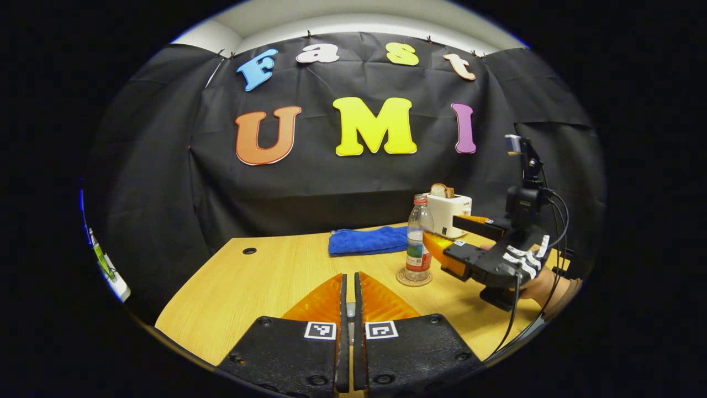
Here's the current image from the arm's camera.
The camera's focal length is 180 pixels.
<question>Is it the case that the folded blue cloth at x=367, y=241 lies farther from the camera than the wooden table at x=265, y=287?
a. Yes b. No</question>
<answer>a. Yes</answer>
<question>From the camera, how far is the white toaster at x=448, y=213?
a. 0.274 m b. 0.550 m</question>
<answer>b. 0.550 m</answer>
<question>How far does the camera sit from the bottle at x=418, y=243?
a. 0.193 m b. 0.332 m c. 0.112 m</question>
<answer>b. 0.332 m</answer>
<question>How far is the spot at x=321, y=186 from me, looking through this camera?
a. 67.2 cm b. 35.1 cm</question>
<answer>a. 67.2 cm</answer>
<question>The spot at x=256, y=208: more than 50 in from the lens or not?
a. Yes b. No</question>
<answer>b. No</answer>
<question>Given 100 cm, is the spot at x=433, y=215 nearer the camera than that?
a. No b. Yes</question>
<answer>b. Yes</answer>
